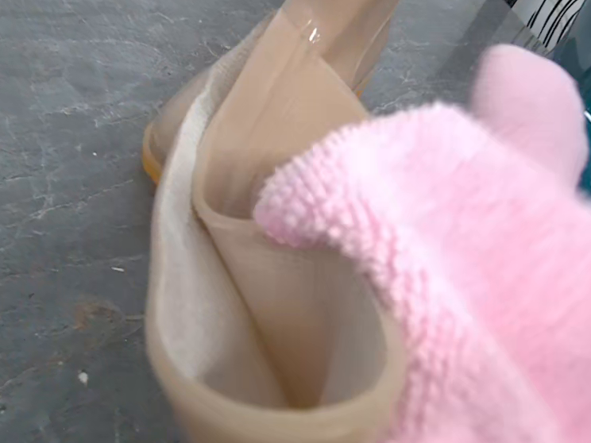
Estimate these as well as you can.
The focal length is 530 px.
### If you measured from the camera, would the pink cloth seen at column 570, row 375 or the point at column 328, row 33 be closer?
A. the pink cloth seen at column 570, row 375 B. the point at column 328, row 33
A

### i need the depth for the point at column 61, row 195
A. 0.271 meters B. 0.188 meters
A

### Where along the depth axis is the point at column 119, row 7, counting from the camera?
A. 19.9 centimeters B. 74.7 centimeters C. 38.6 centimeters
C

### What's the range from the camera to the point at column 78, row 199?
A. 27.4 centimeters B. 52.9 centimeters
A

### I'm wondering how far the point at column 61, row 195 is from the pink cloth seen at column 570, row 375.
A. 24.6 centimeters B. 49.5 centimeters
A

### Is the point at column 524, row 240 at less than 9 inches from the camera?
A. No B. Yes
B

